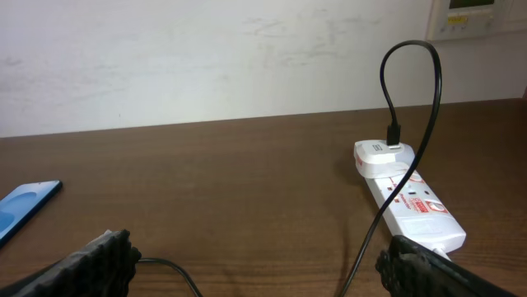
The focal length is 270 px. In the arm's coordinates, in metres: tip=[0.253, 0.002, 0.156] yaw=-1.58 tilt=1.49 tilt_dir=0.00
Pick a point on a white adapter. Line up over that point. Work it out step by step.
White adapter: pixel (420, 219)
Spot straight below the gripper: below the picture
Error right in the picture ≈ 0.156 m
Error up in the picture ≈ 0.143 m
Picture right, in the arm's axes = (cos(yaw), sin(yaw)) = (cos(-1.58), sin(-1.58)) = (-0.009, -1.000)
Picture up, in the arm's axes = (-sin(yaw), cos(yaw)) = (1.000, -0.009)
Move = error right × picture right + error up × picture up = 0.156 × (-0.009, -1.000) + 0.143 × (1.000, -0.009) = (0.142, -0.157) m
Goal = tip + move = (0.253, 0.002) + (0.142, -0.157) = (0.395, -0.155) m
Length of the move = √(0.142² + (-0.157)²) = 0.212 m
Lined up already (within 0.02 m)? 0.212 ≥ 0.02, so no
